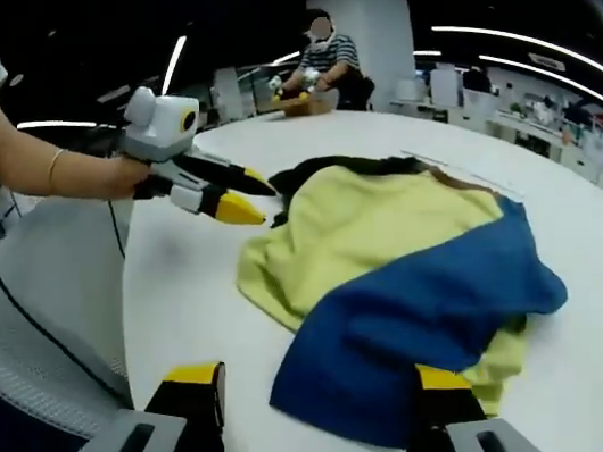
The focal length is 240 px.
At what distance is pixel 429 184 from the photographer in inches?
12.68

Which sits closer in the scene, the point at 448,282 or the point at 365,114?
the point at 448,282

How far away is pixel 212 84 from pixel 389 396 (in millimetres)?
6125

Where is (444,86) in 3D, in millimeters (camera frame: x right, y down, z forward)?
(1338, -1407, 1754)

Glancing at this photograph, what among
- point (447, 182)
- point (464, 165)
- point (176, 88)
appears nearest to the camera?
point (447, 182)

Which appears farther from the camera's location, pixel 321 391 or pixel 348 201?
pixel 348 201

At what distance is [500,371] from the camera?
8.0 cm

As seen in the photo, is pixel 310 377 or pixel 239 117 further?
pixel 239 117

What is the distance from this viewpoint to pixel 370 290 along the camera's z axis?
14.9 centimetres

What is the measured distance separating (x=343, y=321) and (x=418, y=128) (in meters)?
0.831

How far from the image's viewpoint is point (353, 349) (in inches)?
4.94

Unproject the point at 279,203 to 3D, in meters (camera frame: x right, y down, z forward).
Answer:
(-0.030, -0.030, 0.329)

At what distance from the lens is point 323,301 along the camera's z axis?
0.480ft

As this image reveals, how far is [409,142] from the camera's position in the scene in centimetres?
56.9

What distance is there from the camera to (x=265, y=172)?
1.513 feet

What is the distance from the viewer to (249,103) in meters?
5.268

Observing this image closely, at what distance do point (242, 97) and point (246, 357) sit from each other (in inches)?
241.45

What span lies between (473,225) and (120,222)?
0.600 meters

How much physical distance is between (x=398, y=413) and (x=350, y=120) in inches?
40.42

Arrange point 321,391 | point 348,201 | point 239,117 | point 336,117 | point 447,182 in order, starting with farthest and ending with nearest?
point 239,117 > point 336,117 > point 447,182 > point 348,201 > point 321,391

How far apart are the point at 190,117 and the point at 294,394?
0.254 m

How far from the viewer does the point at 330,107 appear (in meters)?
1.301

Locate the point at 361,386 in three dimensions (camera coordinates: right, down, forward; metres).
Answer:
(0.032, 0.086, 0.106)
